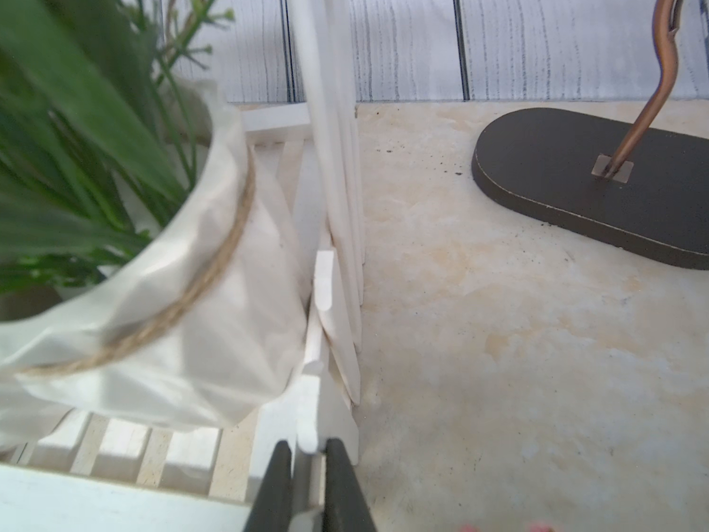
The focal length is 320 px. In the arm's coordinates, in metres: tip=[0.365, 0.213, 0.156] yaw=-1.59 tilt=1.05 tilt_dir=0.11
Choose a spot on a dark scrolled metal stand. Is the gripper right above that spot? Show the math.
Dark scrolled metal stand: at (685, 209)
Spot straight below the gripper: (313, 445)
Error right in the picture ≈ 0.249 m
Error up in the picture ≈ 0.150 m
Picture right, in the arm's axes = (cos(yaw), sin(yaw)) = (cos(-1.59), sin(-1.59)) = (-0.019, -1.000)
Picture up, in the arm's axes = (-sin(yaw), cos(yaw)) = (1.000, -0.019)
Move = error right × picture right + error up × picture up = 0.249 × (-0.019, -1.000) + 0.150 × (1.000, -0.019) = (0.145, -0.252) m
Target = tip + move = (0.365, 0.213) + (0.145, -0.252) = (0.510, -0.039) m
Distance to move = √(0.145² + (-0.252)²) = 0.291 m
Lined up (within 0.02 m)? 0.291 ≥ 0.02, so no
